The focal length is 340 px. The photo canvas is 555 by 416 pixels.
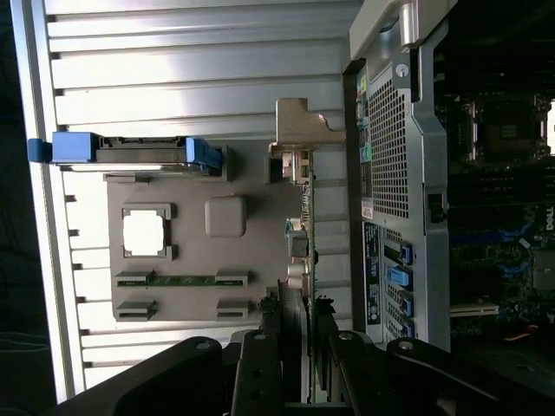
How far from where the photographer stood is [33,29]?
380mm

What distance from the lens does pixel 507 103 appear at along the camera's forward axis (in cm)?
37.0

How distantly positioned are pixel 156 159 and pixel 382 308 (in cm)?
29.2

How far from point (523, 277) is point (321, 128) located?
389mm

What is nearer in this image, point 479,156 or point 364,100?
point 364,100

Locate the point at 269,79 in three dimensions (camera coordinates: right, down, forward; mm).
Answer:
(-8, -150, 384)

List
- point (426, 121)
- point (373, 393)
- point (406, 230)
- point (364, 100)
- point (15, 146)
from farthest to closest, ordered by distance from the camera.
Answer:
point (15, 146) → point (364, 100) → point (406, 230) → point (426, 121) → point (373, 393)

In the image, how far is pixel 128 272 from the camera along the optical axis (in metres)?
0.382

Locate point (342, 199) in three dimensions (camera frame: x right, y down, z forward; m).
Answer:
(0.077, -0.014, 0.395)

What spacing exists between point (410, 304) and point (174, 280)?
246mm

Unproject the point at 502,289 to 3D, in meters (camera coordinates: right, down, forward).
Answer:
(0.260, 0.089, 0.388)

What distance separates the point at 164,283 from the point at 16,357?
4.851ft

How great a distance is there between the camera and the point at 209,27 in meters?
0.378

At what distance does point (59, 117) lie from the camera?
1.261ft

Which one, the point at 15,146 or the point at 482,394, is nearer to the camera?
the point at 482,394

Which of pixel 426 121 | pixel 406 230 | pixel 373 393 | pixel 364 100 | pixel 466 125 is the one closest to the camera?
pixel 373 393

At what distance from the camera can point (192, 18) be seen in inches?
14.84

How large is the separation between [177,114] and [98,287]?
223 mm

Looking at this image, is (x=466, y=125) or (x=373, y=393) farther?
(x=466, y=125)

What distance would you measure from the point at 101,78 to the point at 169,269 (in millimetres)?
231

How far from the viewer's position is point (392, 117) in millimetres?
275

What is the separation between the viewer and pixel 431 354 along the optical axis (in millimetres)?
97

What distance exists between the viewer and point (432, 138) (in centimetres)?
22.4
